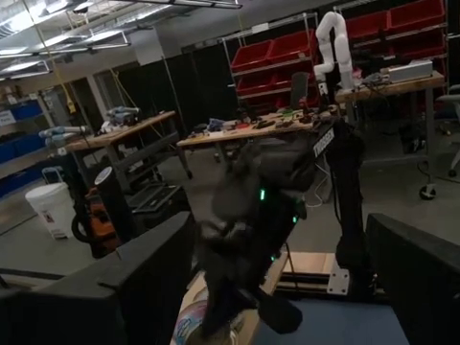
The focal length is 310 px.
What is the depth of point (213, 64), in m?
4.641
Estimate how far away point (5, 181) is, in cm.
476.8
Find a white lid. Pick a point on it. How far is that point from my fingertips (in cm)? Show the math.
Where the fingertips would meet: at (283, 229), depth ≈ 11.0 cm
White lid: at (47, 191), depth ≈ 328.7 cm
Ahead = object depth - fingertip depth = 328.7 - 11.0 = 317.7 cm
Right of the fingertips ≈ -223.1 cm
Down from the fingertips ≈ 15.1 cm
Total distance = √(ahead² + right² + down²) = √(317.7² + (-223.1)² + 15.1²) = 388.5 cm
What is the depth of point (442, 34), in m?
3.562
